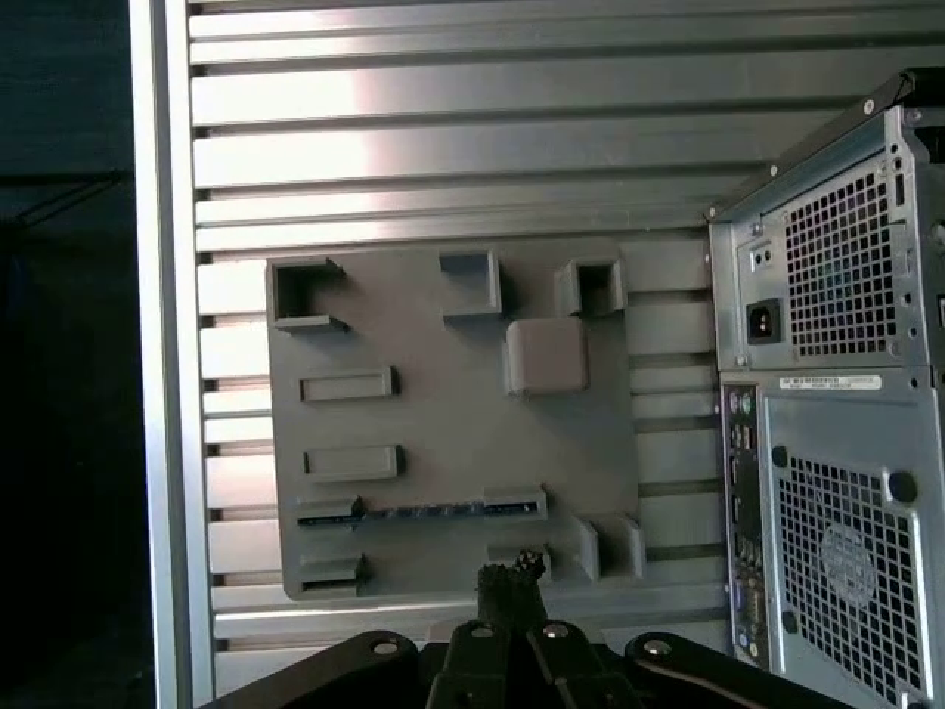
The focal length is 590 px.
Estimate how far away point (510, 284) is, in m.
0.359
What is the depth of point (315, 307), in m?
0.357
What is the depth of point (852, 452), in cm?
23.4
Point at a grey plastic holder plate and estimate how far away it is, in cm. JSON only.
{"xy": [418, 471], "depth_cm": 35.3}
